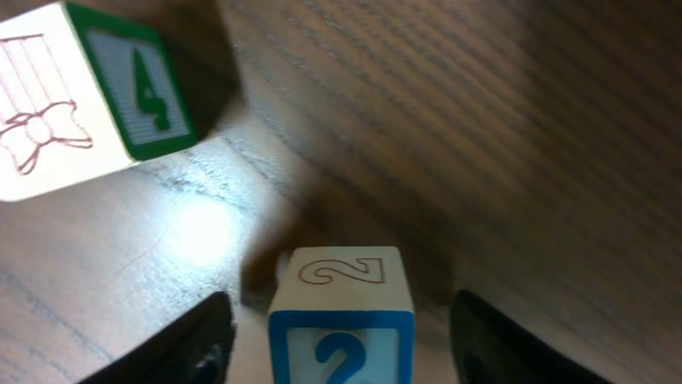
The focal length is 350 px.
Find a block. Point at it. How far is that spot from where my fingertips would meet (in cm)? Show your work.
Where the fingertips would meet: pixel (336, 317), depth ≈ 9.5 cm
Block: pixel (342, 313), depth ≈ 6.7 cm
Forward = object depth - fingertip depth = 6.7 - 9.5 = -2.8 cm
Right of the fingertips ≈ 0.1 cm
Down from the fingertips ≈ -1.1 cm
Distance = sqrt(forward^2 + right^2 + down^2) = sqrt((-2.8)^2 + 0.1^2 + (-1.1)^2) = 3.0 cm
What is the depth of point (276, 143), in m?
0.091
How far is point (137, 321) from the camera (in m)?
0.108
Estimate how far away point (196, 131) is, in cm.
9.1
